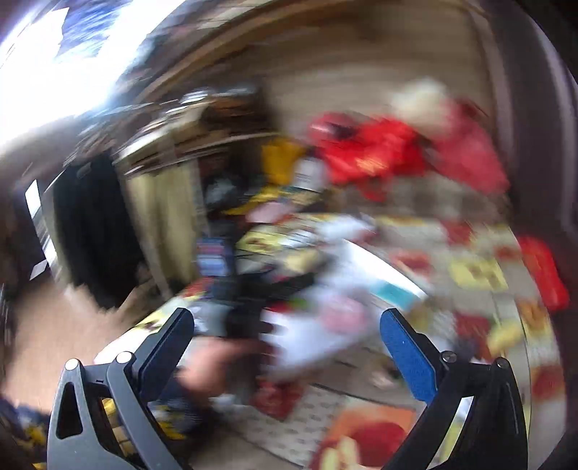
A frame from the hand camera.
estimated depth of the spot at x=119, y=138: 135.5 cm
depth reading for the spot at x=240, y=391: 20.7 cm
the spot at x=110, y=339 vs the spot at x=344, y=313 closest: the spot at x=344, y=313
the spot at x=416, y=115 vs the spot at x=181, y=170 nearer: the spot at x=416, y=115
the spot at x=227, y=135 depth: 82.3 cm
